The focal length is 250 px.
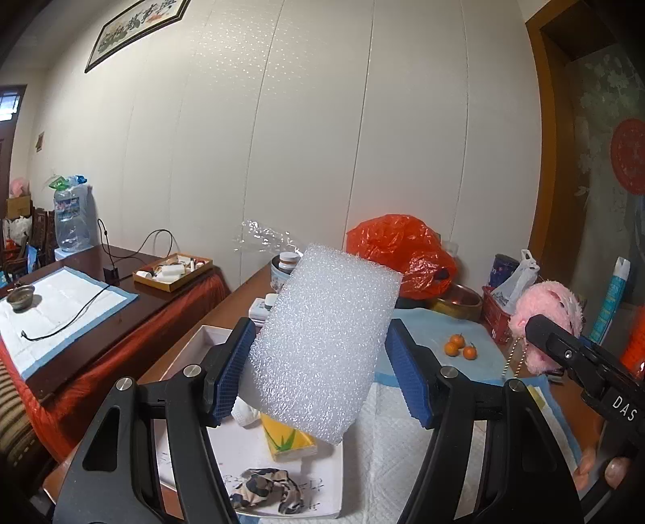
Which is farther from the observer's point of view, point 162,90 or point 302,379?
point 162,90

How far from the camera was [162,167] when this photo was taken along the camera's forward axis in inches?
35.65

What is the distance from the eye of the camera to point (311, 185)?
850 mm

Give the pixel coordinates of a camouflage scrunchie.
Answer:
(266, 489)

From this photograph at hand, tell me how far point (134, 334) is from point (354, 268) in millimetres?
651

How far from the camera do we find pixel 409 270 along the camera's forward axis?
2.108 feet

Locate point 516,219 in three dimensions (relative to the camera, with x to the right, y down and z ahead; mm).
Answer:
(786, -175, 752)

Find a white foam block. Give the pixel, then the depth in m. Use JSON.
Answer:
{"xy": [323, 347], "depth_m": 0.098}

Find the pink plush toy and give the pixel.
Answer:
(545,310)

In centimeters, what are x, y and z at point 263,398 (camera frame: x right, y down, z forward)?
(-2.3, 5.6, 9.0)

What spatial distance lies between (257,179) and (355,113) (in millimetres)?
432

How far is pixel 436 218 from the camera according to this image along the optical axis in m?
0.814

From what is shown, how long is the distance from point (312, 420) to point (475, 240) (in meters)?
0.948

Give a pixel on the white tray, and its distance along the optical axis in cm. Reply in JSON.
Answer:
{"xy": [250, 444], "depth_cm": 24.7}

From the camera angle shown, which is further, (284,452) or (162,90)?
(162,90)

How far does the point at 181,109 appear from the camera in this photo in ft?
2.680

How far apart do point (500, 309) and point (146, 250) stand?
1.453 meters

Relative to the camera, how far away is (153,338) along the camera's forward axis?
0.550m

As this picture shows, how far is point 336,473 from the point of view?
0.209 m

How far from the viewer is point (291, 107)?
77.3cm

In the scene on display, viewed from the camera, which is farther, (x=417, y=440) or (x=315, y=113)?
(x=315, y=113)

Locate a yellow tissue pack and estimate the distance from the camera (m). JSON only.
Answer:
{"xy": [288, 442], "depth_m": 0.221}
